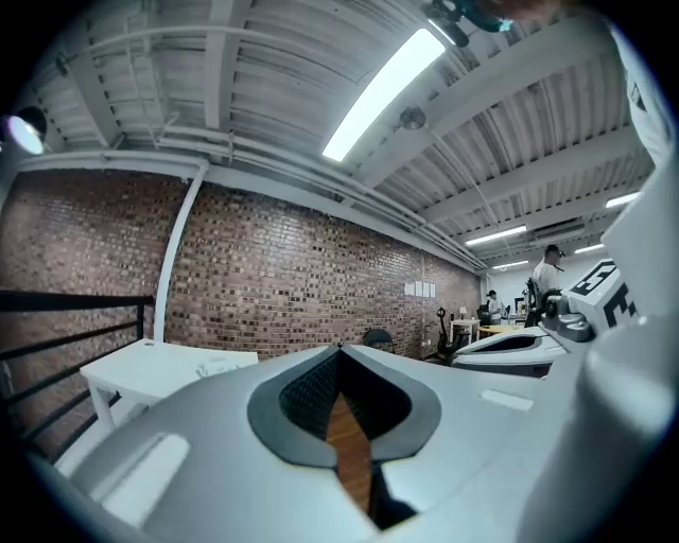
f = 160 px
farther item, the spot at (388, 191) vs the spot at (289, 252): the spot at (388, 191)
range the spot at (355, 316) to the spot at (358, 168): 210 centimeters
farther one between the spot at (196, 337) and the spot at (358, 168): the spot at (358, 168)
the spot at (215, 259) camera depth: 144 centimeters
